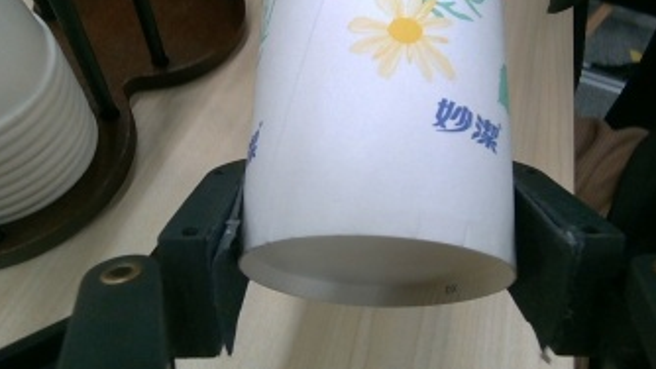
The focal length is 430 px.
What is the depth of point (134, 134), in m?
0.19
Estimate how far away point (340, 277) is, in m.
0.08
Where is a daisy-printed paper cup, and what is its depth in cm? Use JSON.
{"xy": [380, 228], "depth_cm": 5.9}
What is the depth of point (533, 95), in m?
0.25
